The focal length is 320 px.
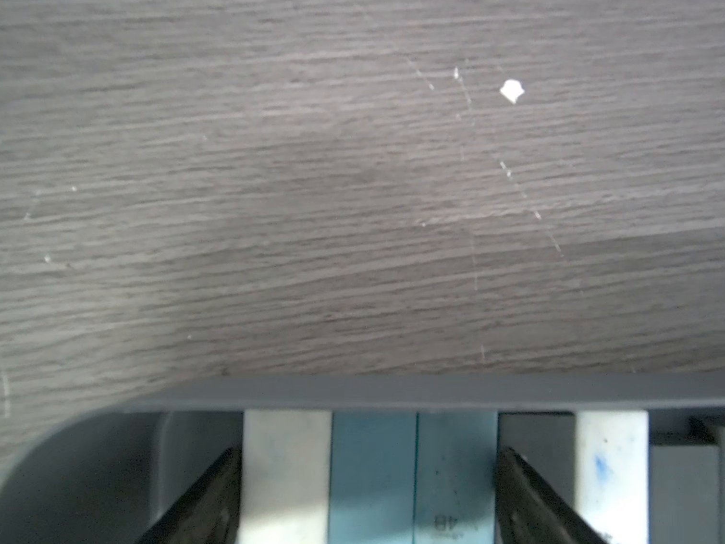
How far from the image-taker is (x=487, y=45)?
4.20 inches

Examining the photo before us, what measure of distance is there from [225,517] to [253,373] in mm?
35

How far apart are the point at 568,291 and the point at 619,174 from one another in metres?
0.04

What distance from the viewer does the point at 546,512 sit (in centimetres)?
6.2

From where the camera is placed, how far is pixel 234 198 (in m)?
0.10

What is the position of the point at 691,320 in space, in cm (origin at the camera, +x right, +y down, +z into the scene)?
(11.4, 1.6, 10.6)

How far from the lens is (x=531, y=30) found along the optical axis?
0.352 feet

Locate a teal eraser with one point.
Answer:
(455, 478)

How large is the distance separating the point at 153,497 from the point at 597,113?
0.600 ft

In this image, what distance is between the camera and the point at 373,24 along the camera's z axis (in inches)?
4.16

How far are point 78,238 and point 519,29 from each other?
6.03 inches

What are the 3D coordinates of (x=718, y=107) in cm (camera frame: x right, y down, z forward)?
(12.4, -5.3, 10.8)

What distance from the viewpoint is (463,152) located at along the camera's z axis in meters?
0.10

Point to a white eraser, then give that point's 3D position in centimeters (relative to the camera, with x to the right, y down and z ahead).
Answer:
(284, 482), at (-2.0, 5.0, 8.2)

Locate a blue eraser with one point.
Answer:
(372, 482)

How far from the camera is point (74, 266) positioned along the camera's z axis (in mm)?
101

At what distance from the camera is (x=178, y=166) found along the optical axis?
0.10m
